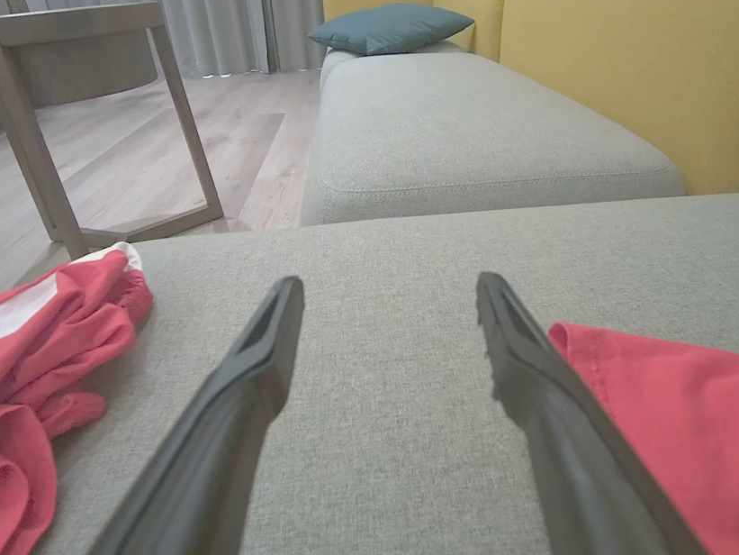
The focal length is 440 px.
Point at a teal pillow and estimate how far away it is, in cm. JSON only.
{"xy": [390, 29], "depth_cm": 155.3}
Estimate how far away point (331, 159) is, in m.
0.679
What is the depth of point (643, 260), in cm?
33.1
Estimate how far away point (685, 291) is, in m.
0.295
